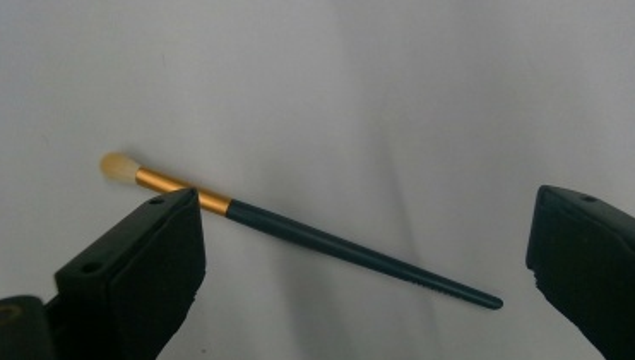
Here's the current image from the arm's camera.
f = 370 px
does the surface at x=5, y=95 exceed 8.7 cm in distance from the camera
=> Yes
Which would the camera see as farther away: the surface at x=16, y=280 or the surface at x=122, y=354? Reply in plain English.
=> The surface at x=16, y=280 is the farther one.
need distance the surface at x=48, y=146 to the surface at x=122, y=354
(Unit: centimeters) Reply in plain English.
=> Best guess: 11.3 cm.
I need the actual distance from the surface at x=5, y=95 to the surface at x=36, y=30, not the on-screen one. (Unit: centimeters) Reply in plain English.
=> 2.7 cm
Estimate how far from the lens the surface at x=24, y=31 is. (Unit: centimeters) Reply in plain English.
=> 14.1 cm, roughly.
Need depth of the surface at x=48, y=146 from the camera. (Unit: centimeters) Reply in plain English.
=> It's 14.2 cm away.
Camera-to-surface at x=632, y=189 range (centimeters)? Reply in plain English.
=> The camera is 14.6 cm from the surface at x=632, y=189.
